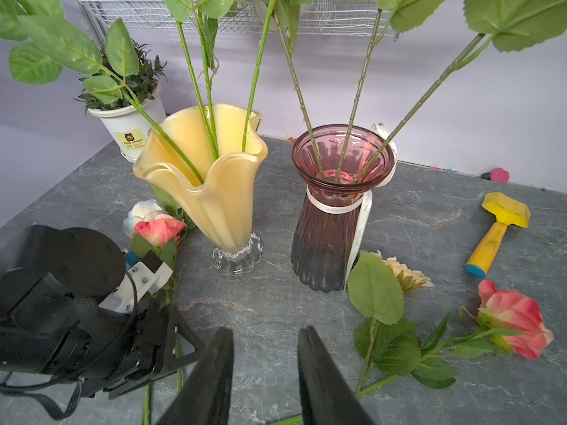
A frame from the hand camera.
- Give me the depth of point (499, 307). I need it in centimetres.
- 32.4 cm.
- Can you measure point (186, 150) to point (216, 203) in centimetres?
- 8.0 cm.
- which is deeper point (109, 54) or point (214, 349)
- Point (109, 54).
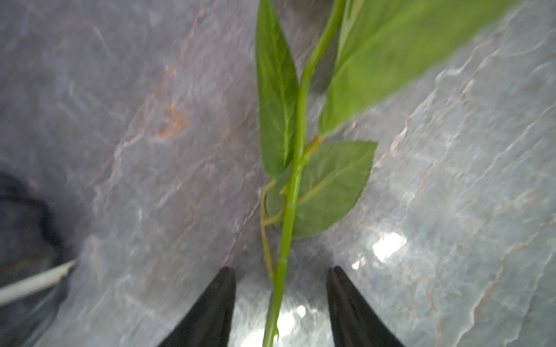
- Give me the depth of point (265, 317). I need it in centimetres.
- 9.9 cm.
- Can you measure point (386, 171) to point (330, 142) in centimetres?
- 2.9 cm.
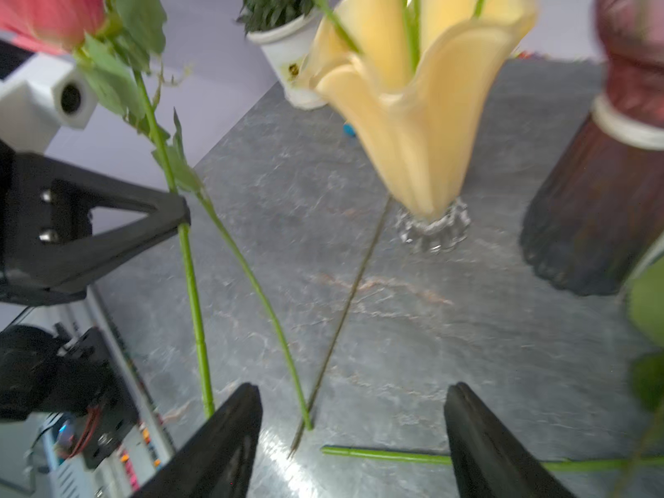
- Give me the depth of point (120, 444). I need it in centimetres.
- 36.9 cm.
- Can you measure point (59, 389) to point (94, 198) in centimetres?
- 31.6 cm.
